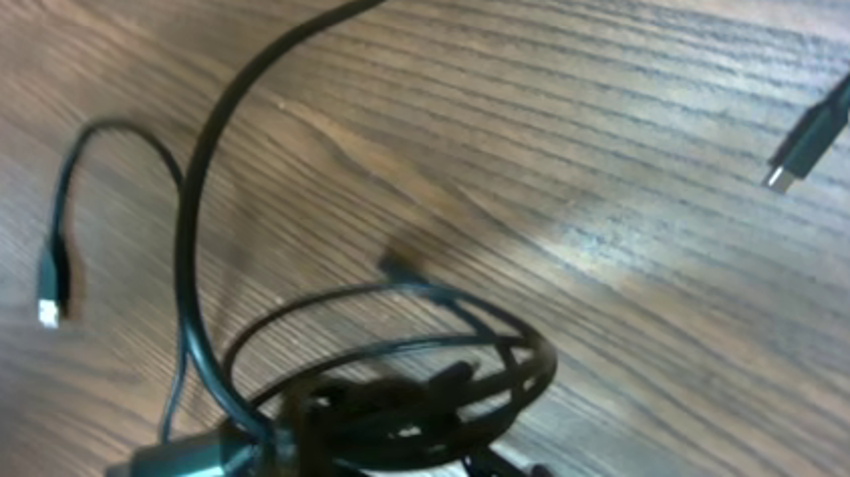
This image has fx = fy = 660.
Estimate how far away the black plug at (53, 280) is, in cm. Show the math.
Real span ≈ 5.3 cm
Opposite edges: (53, 234), (53, 329)
Span in the image = 329 - 234 = 95 px
Distance from the camera = focal length × real span / span in the image = 660 × 5.3 / 95 = 36.8 cm
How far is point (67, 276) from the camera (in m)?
0.353
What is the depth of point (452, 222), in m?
0.264
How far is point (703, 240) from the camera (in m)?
0.228
